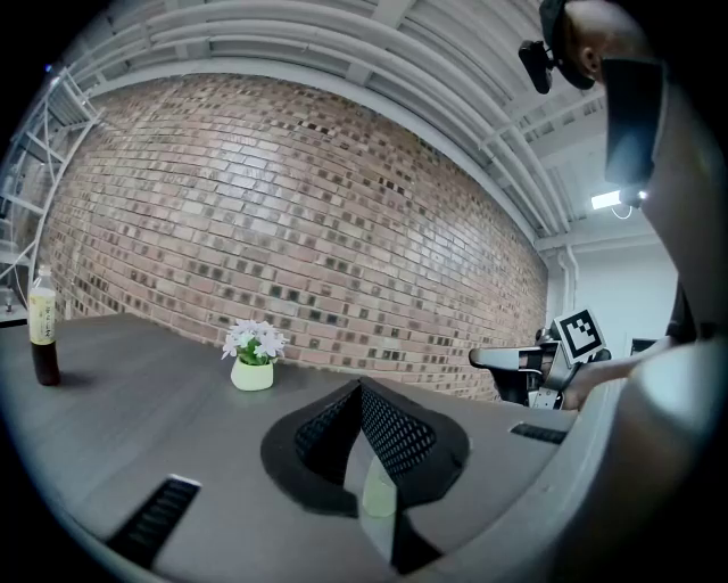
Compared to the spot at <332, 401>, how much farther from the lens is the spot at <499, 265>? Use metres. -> about 1.199 m
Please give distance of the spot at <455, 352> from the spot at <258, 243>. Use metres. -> about 1.289 m
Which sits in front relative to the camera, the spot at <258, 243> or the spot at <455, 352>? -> the spot at <258, 243>
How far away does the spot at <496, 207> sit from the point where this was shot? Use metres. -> about 1.317 m
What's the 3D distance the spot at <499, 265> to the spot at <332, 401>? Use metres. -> about 1.734 m
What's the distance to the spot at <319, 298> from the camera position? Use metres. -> about 0.732 m
